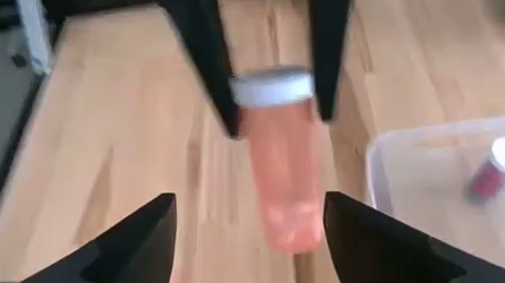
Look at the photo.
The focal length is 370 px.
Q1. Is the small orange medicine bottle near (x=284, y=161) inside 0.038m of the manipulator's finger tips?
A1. yes

